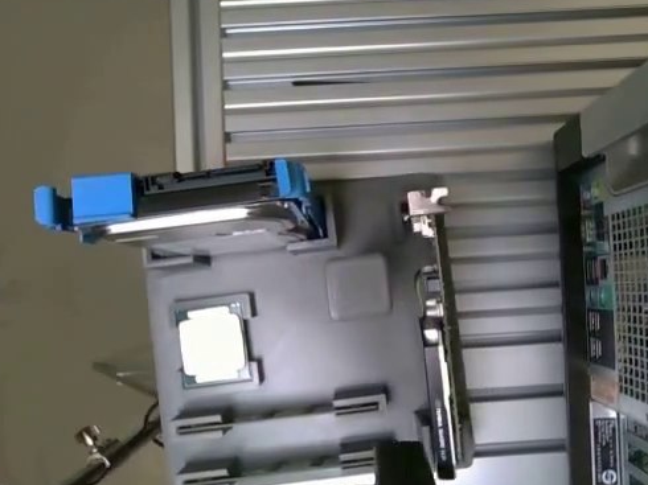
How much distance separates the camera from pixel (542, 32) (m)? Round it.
Around 0.38m.
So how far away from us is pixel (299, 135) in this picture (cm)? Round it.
Around 39cm.
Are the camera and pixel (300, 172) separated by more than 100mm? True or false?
True.
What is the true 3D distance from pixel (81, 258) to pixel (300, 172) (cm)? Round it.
Around 119cm.
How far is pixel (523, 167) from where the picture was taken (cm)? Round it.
Around 38cm.
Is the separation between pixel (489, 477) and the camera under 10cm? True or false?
False.
